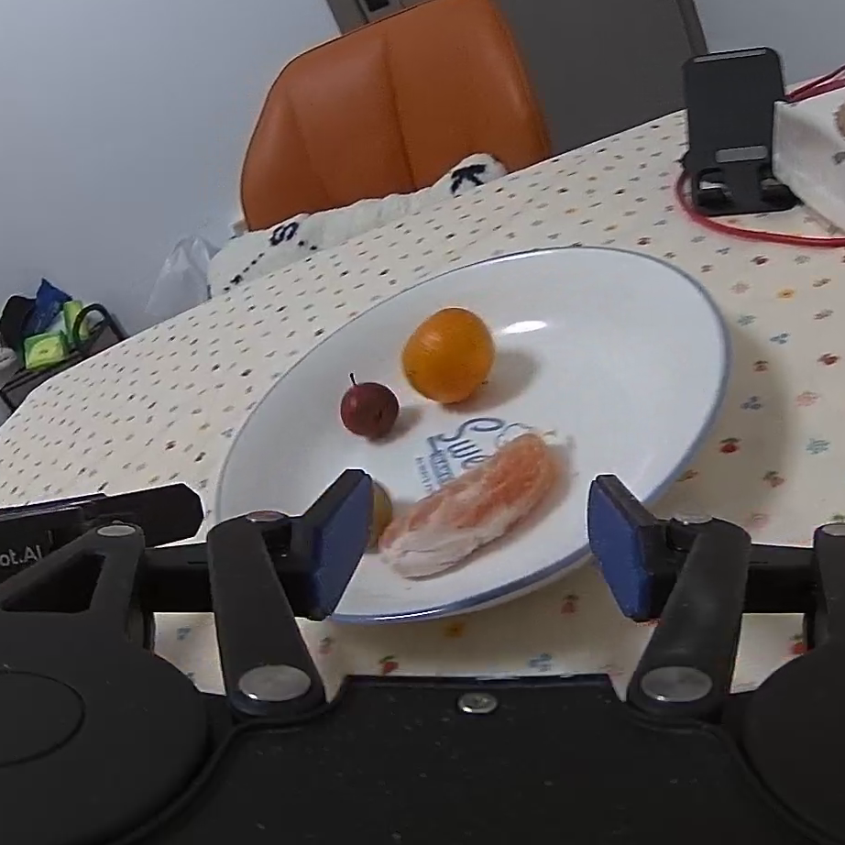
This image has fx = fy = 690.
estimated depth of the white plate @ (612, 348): 28.5 cm
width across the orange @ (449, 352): 4.1 cm
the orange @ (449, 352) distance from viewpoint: 28.6 cm
